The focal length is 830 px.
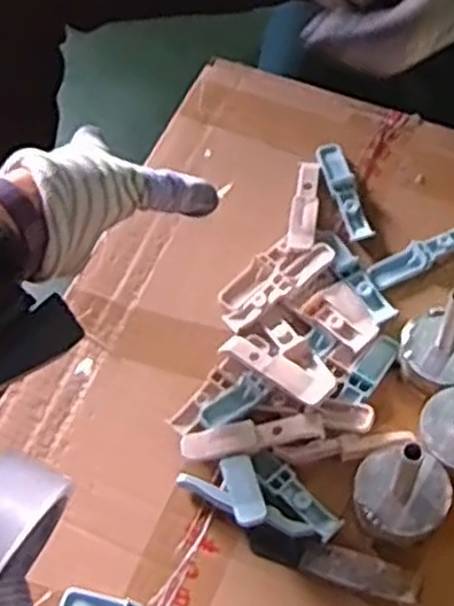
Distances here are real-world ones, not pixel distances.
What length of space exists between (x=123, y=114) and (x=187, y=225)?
1.691 feet

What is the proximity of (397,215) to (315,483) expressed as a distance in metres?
0.232

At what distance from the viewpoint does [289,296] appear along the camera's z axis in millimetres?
629

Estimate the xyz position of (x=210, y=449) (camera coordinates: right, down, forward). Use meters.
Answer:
(-0.011, 0.100, 0.563)

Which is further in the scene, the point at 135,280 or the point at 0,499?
the point at 135,280

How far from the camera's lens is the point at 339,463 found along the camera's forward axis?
1.879 ft

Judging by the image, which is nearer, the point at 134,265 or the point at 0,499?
the point at 0,499

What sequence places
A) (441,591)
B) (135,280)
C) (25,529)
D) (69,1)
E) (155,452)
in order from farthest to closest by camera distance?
(69,1)
(135,280)
(155,452)
(441,591)
(25,529)

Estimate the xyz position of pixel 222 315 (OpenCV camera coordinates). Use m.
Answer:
(-0.003, 0.009, 0.632)

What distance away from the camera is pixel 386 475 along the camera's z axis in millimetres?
526

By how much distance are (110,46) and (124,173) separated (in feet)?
2.220

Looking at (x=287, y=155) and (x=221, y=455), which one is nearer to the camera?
(x=221, y=455)

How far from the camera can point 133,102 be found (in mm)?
1134

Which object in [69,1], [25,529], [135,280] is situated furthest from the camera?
[69,1]

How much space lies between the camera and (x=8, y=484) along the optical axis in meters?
0.344

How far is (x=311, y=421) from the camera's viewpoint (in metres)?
0.567

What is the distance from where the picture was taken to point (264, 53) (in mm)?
1107

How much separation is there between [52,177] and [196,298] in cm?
21.5

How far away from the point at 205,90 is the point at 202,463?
0.330 m

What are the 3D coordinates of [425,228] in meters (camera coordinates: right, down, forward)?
(0.158, -0.058, 0.663)

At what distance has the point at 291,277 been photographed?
24.94 inches

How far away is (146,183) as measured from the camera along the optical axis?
49.1 centimetres

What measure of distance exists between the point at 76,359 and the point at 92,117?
1.922 feet
